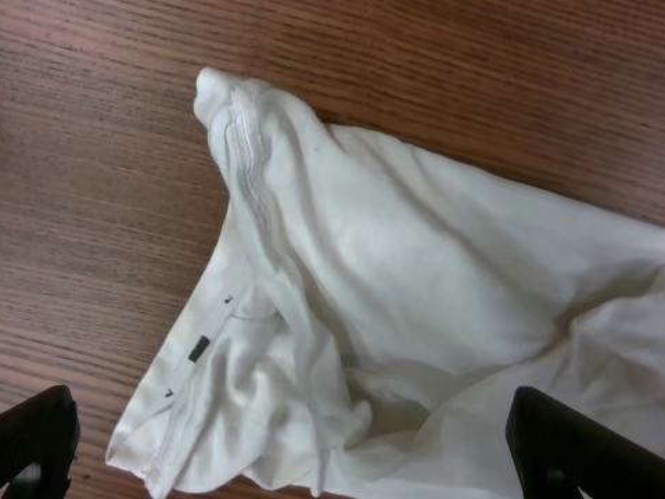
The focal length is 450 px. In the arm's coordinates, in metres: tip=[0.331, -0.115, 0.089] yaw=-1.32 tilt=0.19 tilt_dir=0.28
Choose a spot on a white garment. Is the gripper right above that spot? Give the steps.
White garment: at (416, 286)
Where the gripper would land: (294, 279)
Gap right in the picture: about 0.049 m
Gap up in the picture: about -0.003 m
Picture right, in the arm's axes = (cos(yaw), sin(yaw)) = (cos(-1.32), sin(-1.32)) = (0.248, -0.969)
Picture up, in the arm's axes = (-sin(yaw), cos(yaw)) = (0.969, 0.248)
Move = gap right * picture right + gap up * picture up = 0.049 * (0.248, -0.969) + (-0.003) * (0.969, 0.248) = (0.009, -0.048) m
Goal = tip + move = (0.331, -0.115) + (0.009, -0.048) = (0.340, -0.163) m
Distance to move = sqrt(0.009^2 + (-0.048)^2) = 0.049 m
Lined up (within 0.02 m)? 0.049 >= 0.02, so no
